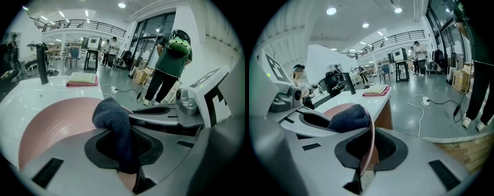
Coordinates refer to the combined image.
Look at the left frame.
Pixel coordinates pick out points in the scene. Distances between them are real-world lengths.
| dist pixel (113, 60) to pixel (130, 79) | 1.52m |
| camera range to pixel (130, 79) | 2.36m |
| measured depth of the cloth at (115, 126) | 0.08m |
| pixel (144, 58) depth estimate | 3.03m |
